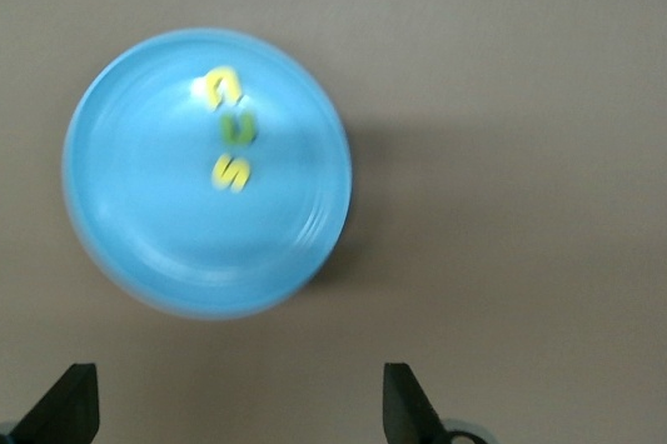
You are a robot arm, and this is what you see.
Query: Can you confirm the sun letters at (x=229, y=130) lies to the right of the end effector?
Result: no
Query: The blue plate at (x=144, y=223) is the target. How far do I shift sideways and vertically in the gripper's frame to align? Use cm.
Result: Move 8.5 cm to the left and 2.1 cm up.
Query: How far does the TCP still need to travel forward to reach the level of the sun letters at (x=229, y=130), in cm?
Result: Estimated 18.1 cm.
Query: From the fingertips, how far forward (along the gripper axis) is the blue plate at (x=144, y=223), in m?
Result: It's 0.196 m.
